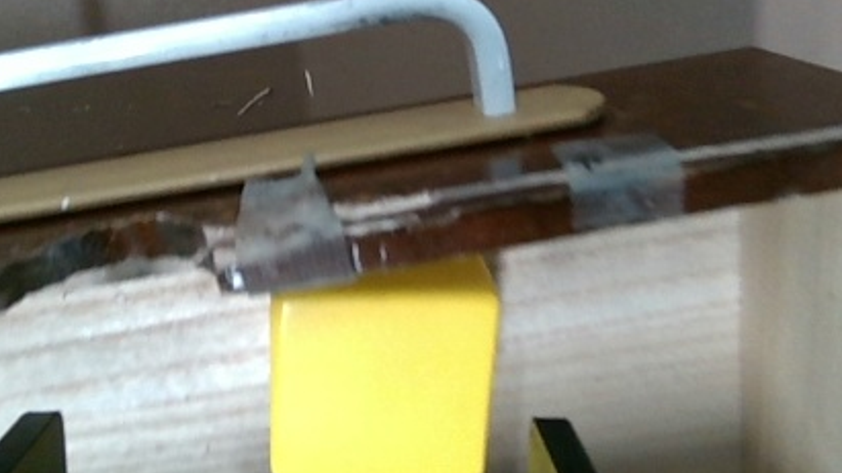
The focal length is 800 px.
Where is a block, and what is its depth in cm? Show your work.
Pixel: (382, 373)
Edge pixels: (271, 371), (494, 371)
Span in pixels = 494 - 271 = 223 px
Real span ≈ 4.7 cm
Depth = focal length × real span / span in pixels = 800 × 4.7 / 223 = 16.9 cm
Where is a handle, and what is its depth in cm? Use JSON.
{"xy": [107, 64], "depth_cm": 16.6}
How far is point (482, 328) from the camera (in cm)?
16.4
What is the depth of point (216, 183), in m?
0.165
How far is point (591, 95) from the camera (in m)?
0.172
